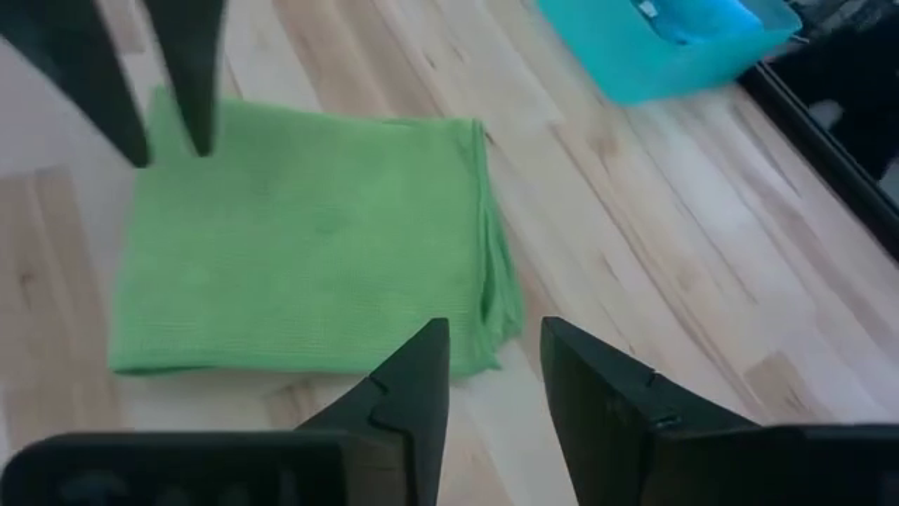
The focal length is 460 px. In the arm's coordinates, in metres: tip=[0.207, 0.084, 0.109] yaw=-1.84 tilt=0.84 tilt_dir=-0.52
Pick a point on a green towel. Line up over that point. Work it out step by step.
Green towel: at (316, 239)
Going straight down, the gripper lands at: (398, 405)
Gap right in the image ≈ -0.049 m
Gap up in the image ≈ 0.083 m
Image right, in the arm's axes = (cos(yaw), sin(yaw)) = (cos(-1.84), sin(-1.84)) = (-0.266, -0.964)
Image up, in the arm's axes = (-sin(yaw), cos(yaw)) = (0.964, -0.266)
Move = gap right × image right + gap up × image up = -0.049 × (-0.266, -0.964) + 0.083 × (0.964, -0.266) = (0.093, 0.025) m
Goal = tip + move = (0.207, 0.084) + (0.093, 0.025) = (0.300, 0.109) m
Distance to move = √(0.093² + 0.025²) = 0.096 m
Lined up before moving (within 0.02 m)? 0.096 ≥ 0.02, so no
